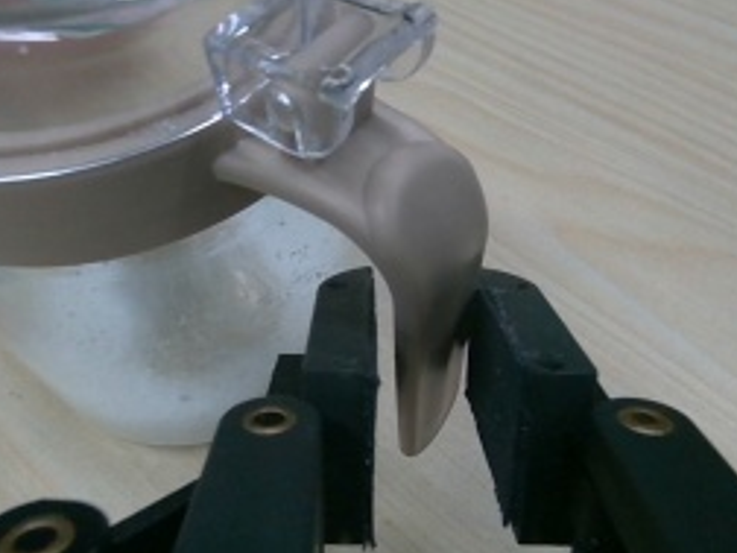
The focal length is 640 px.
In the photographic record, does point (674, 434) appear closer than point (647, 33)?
Yes

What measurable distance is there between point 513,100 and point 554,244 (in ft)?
0.19

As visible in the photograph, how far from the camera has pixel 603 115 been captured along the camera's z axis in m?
0.21

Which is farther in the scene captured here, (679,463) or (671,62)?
(671,62)

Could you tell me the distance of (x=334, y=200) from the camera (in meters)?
0.08

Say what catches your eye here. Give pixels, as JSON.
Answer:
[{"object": "curved tan latch", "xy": [422, 238]}]

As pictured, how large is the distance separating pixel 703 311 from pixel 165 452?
14.0cm

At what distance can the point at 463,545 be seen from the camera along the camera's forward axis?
13.4 centimetres

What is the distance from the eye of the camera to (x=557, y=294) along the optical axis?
0.17 meters

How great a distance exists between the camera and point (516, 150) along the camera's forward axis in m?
0.20

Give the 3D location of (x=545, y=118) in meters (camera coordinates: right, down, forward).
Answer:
(0.057, -0.051, 0.205)

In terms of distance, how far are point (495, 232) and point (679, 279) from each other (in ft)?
0.17

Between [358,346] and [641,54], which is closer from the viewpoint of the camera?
[358,346]

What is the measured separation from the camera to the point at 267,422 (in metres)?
0.07

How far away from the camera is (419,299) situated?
3.30 inches

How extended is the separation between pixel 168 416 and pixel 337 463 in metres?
0.08

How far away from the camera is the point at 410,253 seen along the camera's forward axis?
0.260 ft

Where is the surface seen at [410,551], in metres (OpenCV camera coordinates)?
(0.009, 0.058, 0.134)
